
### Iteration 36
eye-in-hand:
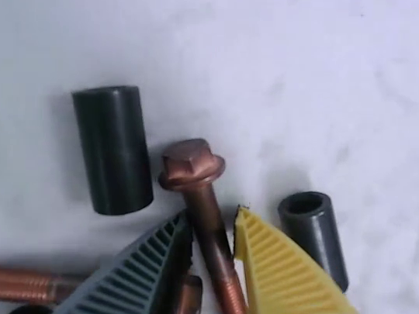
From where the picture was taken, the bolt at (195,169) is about 0.107 m away.
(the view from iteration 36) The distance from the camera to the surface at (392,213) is 0.142 m.

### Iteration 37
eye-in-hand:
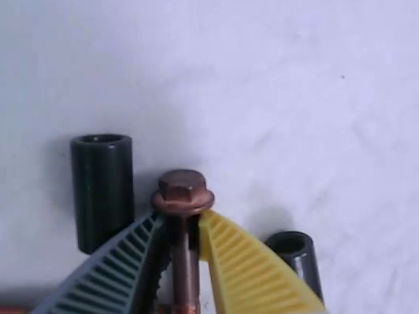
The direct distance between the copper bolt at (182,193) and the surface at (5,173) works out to 0.059 m.
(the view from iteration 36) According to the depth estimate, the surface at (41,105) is 0.112 m from the camera.
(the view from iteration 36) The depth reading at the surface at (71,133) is 0.115 m.
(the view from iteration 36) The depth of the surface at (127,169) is 0.106 m.
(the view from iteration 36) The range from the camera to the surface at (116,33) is 0.112 m.
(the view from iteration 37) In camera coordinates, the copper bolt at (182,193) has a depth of 0.112 m.
